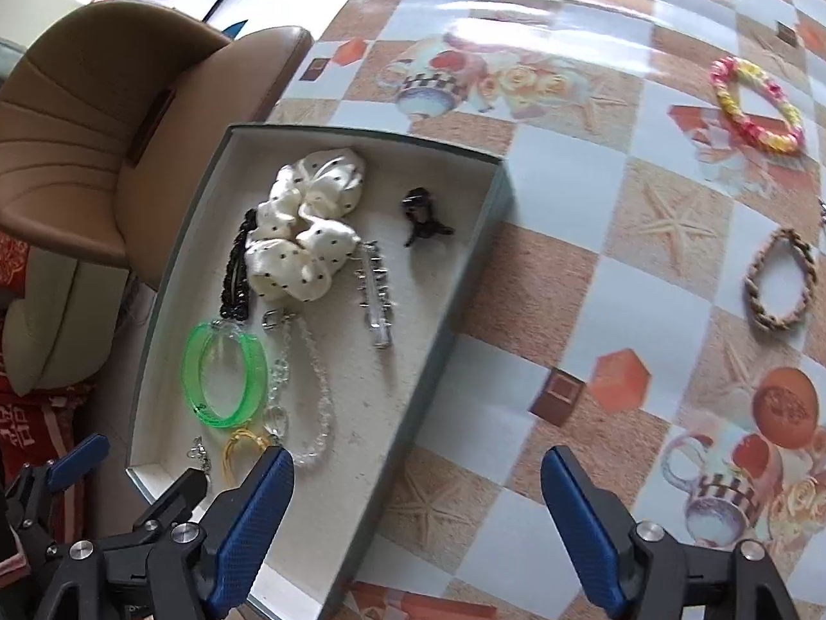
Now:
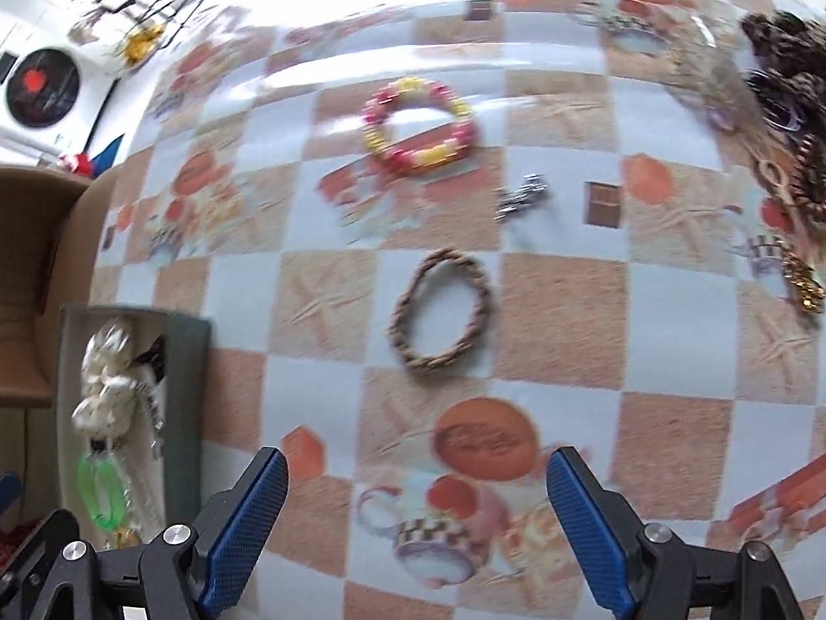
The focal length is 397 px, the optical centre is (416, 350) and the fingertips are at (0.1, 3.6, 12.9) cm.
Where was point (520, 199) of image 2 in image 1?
out of view
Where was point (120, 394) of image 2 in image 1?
[336, 244]
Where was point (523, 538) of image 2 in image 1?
[784, 506]
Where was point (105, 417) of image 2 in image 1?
[300, 270]
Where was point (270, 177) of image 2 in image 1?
[605, 75]
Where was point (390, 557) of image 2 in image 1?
[679, 512]
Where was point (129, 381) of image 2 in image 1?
[351, 231]
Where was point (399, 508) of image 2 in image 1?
[706, 460]
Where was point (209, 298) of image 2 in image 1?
[512, 168]
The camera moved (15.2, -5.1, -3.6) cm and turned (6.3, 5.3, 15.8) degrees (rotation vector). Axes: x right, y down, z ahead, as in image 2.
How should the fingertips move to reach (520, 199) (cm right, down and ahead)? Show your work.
Match in image 1: out of view, so can't triangulate
Depth ≈ 19.2 cm
Right of the camera ≈ 5.4 cm
Down from the camera ≈ -7.9 cm
From the fingertips = (right, down, depth) - fingertips = (5.4, -7.9, 19.2) - (0.1, 3.6, 12.9) = (5.3, -11.5, 6.3) cm
If I closed now, would that point be between the fingertips? no
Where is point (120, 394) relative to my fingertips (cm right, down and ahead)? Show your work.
Match in image 1: (336, 244)
Lens distortion: too large to triangulate
Depth ≈ 23.8 cm
Right of the camera ≈ -22.5 cm
Down from the camera ≈ 3.3 cm
From the fingertips = (right, down, depth) - fingertips = (-22.5, 3.3, 23.8) - (0.1, 3.6, 12.9) = (-22.6, -0.3, 10.9) cm
If I closed now, would that point be between the fingertips? no
